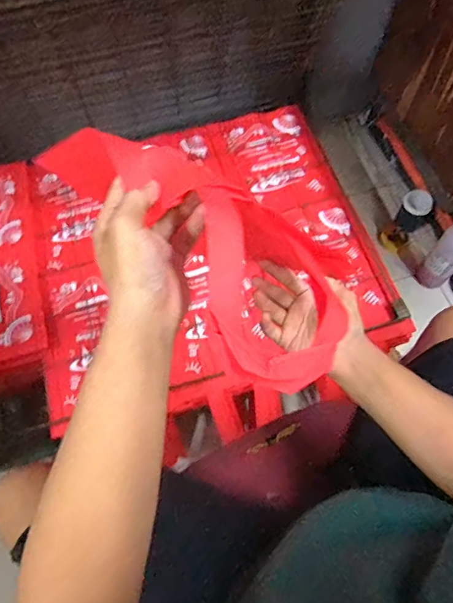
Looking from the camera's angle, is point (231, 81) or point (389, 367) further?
point (231, 81)

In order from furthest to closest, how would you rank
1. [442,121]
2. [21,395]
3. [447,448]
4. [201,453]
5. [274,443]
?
[442,121] > [201,453] > [21,395] > [274,443] > [447,448]

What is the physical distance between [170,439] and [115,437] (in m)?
0.748

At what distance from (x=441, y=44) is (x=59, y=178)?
99.3cm

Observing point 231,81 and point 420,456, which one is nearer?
point 420,456

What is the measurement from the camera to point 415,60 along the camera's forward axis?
119.7 cm

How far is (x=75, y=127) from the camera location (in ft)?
3.640

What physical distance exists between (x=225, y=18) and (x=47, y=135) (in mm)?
504

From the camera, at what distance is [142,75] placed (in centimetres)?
106.5

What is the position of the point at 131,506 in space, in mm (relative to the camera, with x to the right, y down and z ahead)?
(-67, 145, 315)

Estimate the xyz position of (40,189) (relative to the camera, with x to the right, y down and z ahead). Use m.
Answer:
(-0.446, -0.268, 1.079)

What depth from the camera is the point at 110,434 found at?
30.5 cm

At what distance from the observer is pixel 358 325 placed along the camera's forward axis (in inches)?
18.79

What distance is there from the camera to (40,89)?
3.354 feet

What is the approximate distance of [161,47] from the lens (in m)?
1.025

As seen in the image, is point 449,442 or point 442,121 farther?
point 442,121

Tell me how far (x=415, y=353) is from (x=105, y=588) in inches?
23.41

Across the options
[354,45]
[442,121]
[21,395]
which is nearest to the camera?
[21,395]

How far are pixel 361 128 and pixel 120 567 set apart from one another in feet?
4.789

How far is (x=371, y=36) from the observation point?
126.8 cm

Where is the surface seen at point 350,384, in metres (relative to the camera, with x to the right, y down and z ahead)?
(0.132, 0.088, 0.472)

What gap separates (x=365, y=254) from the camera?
0.988 metres

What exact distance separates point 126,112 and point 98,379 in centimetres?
98.1
